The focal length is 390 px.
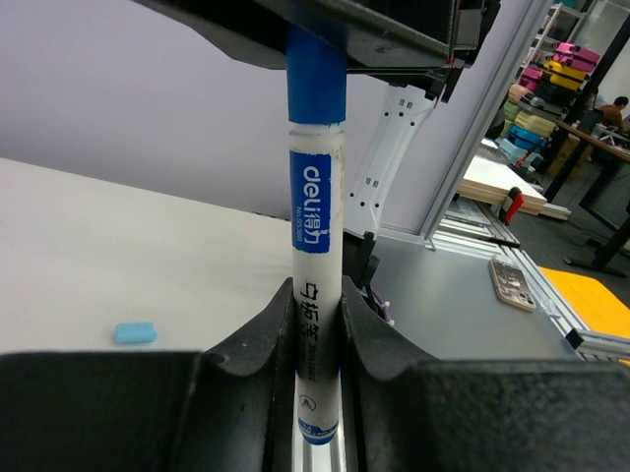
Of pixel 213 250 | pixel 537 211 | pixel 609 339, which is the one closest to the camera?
pixel 213 250

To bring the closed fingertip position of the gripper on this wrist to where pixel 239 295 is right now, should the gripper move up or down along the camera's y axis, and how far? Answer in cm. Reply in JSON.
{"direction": "down", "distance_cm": 6.6}

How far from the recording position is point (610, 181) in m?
3.967

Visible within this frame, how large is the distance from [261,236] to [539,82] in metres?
4.803

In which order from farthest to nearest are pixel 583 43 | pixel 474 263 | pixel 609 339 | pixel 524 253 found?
1. pixel 583 43
2. pixel 524 253
3. pixel 474 263
4. pixel 609 339

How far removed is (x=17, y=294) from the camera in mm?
457

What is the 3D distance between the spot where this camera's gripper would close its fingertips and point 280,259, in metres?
0.521

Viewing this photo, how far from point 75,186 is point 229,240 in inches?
11.48

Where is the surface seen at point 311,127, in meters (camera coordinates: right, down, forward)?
(-0.002, -0.027, 0.095)

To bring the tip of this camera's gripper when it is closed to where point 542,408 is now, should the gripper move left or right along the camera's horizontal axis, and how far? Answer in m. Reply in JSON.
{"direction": "right", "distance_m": 0.020}

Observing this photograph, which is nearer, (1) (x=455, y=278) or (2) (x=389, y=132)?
(2) (x=389, y=132)

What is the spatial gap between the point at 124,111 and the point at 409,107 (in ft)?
1.770

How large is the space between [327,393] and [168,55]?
70.6cm

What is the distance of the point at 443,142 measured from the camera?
77.1 cm

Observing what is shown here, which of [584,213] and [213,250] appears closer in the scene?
[213,250]

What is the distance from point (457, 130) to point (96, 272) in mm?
673

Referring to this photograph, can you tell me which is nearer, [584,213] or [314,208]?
[314,208]

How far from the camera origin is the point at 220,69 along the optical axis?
68.2 cm

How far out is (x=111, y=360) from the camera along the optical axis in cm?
3.6

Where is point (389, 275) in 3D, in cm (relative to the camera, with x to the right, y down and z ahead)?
(12.7, 7.1, 71.1)

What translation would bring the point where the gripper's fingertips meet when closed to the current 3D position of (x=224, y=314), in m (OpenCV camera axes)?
(-0.129, 0.086, 0.376)

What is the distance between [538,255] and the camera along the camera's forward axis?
3.003 meters

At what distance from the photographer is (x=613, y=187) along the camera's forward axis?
12.850 ft

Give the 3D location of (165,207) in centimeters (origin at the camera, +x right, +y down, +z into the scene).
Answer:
(-28.0, -5.3, 69.6)

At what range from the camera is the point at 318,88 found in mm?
91

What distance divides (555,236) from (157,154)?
11.994 ft

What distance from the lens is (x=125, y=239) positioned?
0.595m
